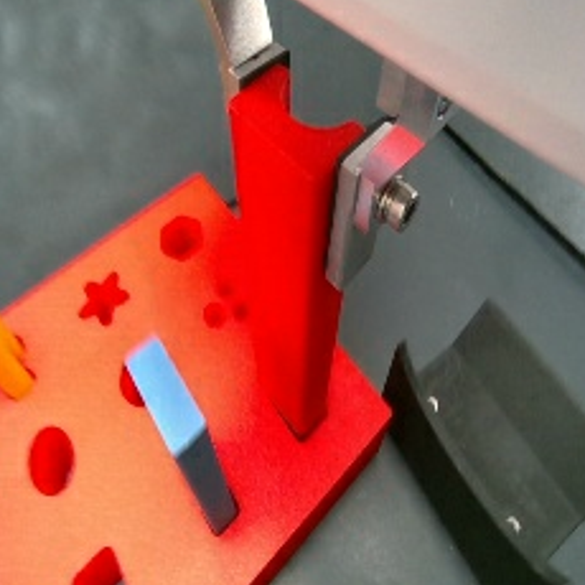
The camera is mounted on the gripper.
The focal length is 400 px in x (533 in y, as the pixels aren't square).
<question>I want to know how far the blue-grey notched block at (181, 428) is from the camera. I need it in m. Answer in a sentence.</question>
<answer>In this image, the depth of the blue-grey notched block at (181, 428) is roughly 0.147 meters.</answer>
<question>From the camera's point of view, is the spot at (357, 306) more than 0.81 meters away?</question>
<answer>Nope</answer>
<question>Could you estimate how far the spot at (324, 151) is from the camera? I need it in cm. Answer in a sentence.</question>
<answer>From the viewpoint of this photo, the spot at (324, 151) is 11.6 centimeters away.</answer>
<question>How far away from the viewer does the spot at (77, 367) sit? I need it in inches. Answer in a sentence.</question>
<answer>From the viewpoint of this photo, the spot at (77, 367) is 10.7 inches away.</answer>
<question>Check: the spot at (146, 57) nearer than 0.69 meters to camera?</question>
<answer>Yep</answer>
